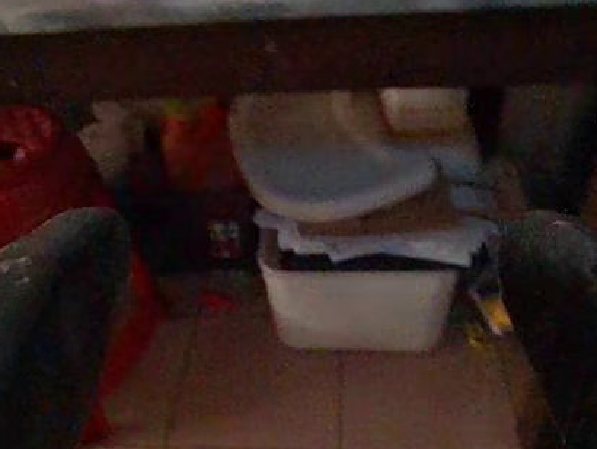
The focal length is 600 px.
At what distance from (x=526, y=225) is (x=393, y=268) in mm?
809

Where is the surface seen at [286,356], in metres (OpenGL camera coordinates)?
(-0.021, -0.229, -1.042)

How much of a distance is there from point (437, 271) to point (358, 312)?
149mm

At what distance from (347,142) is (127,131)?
16.17 inches

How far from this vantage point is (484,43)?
45.2cm

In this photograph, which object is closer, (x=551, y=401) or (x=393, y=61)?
(x=551, y=401)

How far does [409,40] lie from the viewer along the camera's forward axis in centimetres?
45.1

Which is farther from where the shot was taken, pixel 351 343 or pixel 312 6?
pixel 351 343

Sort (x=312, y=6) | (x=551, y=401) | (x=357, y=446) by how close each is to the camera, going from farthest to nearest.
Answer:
(x=357, y=446) → (x=312, y=6) → (x=551, y=401)

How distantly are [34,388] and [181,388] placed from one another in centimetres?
99.0

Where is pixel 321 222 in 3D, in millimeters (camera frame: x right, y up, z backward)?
(35, 4, -909)

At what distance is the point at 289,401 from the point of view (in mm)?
974

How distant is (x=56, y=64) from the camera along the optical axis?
46.3 centimetres

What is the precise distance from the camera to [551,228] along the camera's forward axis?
9.3cm

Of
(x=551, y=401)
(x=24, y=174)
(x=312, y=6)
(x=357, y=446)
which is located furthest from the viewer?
(x=357, y=446)

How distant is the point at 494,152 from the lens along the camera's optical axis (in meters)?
1.042

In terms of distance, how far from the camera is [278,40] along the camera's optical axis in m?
0.451

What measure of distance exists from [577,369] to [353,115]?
100.7cm

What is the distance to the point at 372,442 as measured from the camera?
0.915 meters

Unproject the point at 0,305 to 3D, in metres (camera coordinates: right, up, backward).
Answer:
(-0.034, -0.009, -0.067)

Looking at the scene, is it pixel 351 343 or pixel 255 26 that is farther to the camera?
pixel 351 343

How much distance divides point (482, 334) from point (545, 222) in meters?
1.010

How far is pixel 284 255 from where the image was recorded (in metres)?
0.925
